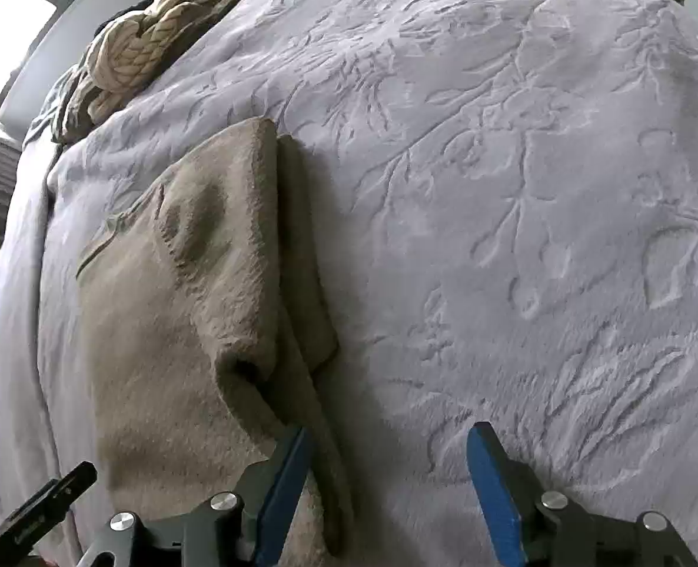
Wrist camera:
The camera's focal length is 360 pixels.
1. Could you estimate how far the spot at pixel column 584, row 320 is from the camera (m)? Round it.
0.12 m
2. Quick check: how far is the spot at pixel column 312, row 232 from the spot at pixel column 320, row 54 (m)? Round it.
0.16 m
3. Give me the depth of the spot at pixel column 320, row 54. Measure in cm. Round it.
25 cm
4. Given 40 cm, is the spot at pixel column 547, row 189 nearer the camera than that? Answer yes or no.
yes
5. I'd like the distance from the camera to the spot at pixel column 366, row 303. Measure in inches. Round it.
7 in
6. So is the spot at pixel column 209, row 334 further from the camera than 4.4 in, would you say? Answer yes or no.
yes
